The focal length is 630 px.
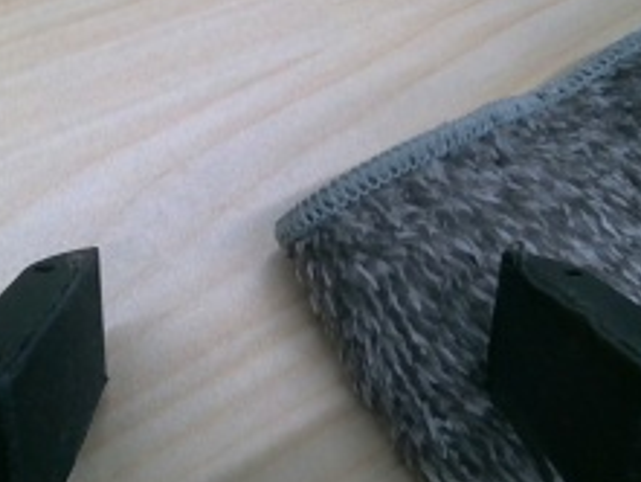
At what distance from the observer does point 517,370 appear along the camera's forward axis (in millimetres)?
91

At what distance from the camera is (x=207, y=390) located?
10.8cm

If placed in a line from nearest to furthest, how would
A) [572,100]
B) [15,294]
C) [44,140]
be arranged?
[15,294] → [44,140] → [572,100]

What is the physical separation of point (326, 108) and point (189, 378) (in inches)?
2.63

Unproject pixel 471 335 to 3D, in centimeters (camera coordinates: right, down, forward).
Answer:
(2.3, 1.5, 10.2)

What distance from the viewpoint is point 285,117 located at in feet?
0.449

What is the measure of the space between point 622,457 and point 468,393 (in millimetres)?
27

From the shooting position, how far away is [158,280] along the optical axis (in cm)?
11.4

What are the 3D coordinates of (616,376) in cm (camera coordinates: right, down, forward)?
(3.2, 1.5, 7.4)

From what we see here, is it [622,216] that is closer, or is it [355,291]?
[355,291]

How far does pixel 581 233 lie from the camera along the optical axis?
0.393 feet

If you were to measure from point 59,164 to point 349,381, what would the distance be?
69 mm

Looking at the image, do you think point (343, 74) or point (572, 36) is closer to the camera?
point (343, 74)

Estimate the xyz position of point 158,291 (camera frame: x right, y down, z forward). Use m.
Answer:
(-0.030, 0.009, 0.113)

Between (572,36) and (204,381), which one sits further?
(572,36)

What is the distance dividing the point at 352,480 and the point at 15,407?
0.065 m

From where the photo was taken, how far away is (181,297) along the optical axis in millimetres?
114

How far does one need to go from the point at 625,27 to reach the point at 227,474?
5.97 inches

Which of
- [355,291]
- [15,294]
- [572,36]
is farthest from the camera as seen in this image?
[572,36]

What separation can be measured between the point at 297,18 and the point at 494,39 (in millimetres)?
50

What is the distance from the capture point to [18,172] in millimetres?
116

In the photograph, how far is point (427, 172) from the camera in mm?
115

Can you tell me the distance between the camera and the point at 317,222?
10.0cm
